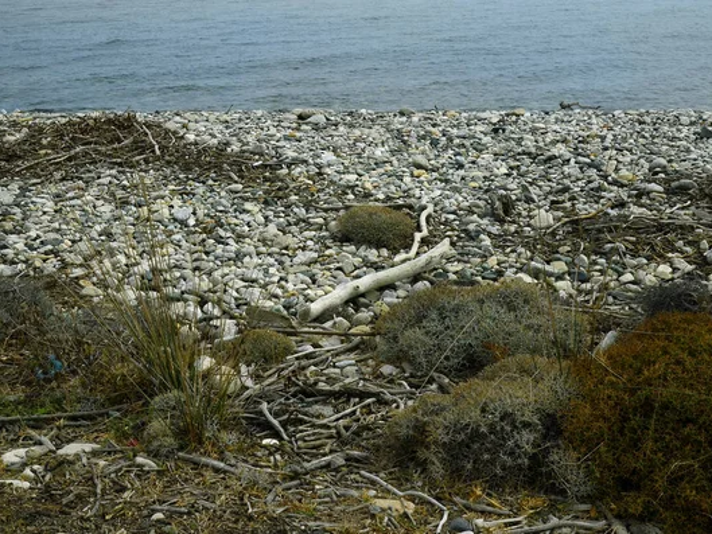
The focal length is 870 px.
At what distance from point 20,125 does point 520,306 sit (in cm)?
1037

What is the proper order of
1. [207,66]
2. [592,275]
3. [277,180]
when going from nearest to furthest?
[592,275] → [277,180] → [207,66]

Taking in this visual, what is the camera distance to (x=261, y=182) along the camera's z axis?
11.3 meters

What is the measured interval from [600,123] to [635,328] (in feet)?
35.1

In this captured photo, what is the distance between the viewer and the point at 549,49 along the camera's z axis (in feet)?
98.1

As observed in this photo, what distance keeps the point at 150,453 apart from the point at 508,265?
4.90 m

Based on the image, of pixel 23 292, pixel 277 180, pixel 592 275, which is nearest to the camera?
pixel 23 292

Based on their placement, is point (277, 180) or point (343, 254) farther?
point (277, 180)

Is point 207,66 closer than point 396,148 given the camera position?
No

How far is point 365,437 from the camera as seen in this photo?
5204mm

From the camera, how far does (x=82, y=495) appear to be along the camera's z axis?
174 inches

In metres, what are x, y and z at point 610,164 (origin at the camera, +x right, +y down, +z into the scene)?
(3.50, -1.41, 11.98)

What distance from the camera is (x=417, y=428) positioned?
488cm

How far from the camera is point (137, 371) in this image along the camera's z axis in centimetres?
540

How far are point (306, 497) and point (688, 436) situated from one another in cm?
198

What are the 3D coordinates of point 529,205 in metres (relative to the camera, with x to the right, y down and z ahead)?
(2.11, -0.75, 10.58)

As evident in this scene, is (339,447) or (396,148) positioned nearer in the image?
(339,447)

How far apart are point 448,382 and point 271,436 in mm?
1329

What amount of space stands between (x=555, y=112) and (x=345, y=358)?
1318 cm

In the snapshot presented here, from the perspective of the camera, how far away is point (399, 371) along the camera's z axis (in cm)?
625

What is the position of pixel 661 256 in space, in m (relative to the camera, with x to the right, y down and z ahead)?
(3.12, -0.11, 8.91)

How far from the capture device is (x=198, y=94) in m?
23.2

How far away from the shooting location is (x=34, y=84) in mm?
24316
